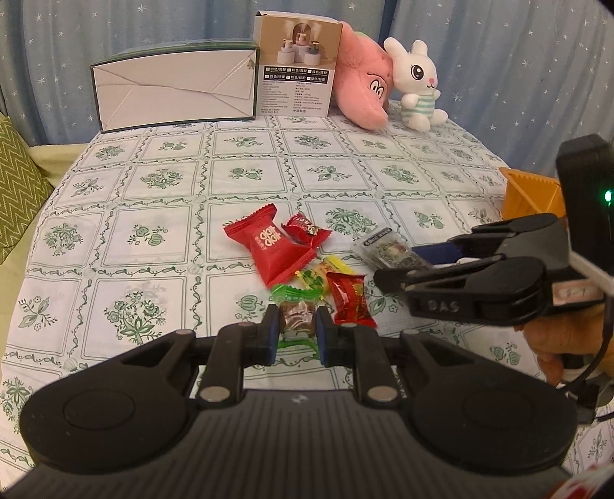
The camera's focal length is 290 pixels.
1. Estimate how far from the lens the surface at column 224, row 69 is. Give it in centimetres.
about 36.8 centimetres
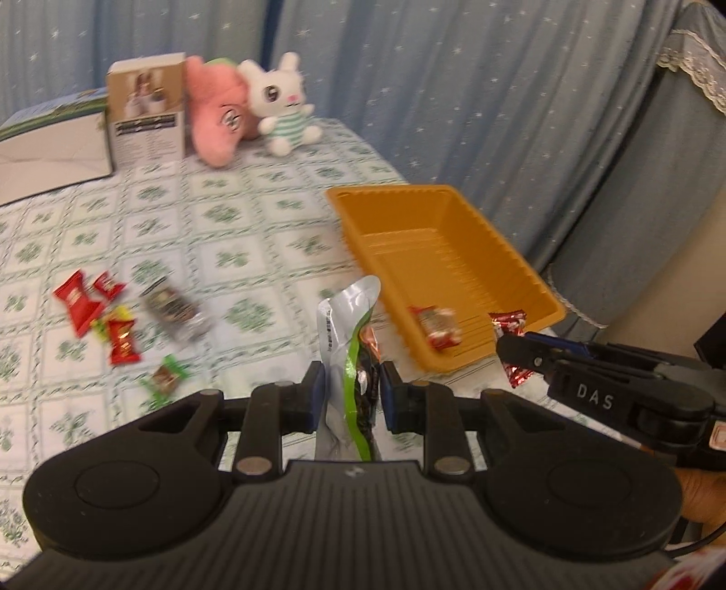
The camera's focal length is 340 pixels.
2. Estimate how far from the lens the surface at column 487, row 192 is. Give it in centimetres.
about 114.4 centimetres
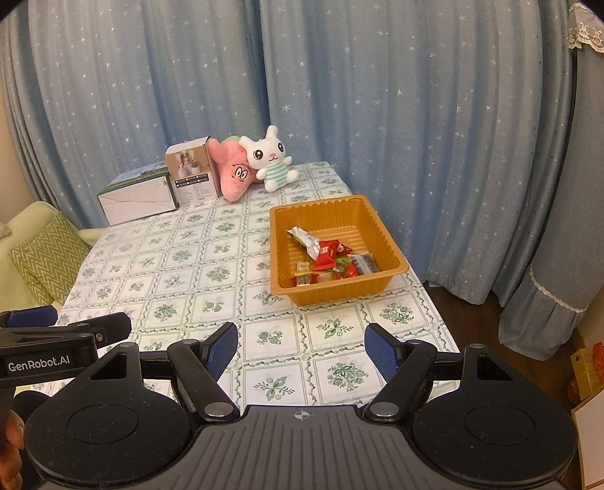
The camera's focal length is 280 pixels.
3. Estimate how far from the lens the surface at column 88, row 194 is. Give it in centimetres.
about 121.1 centimetres
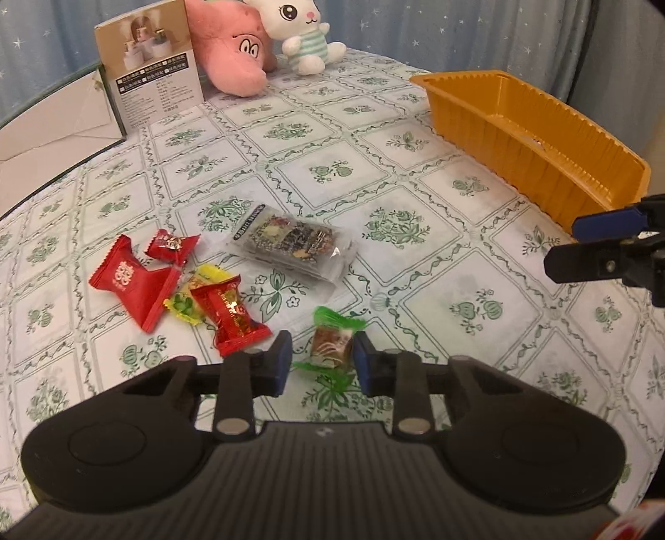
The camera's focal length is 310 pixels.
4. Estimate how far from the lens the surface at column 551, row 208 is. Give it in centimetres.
about 22.9 centimetres
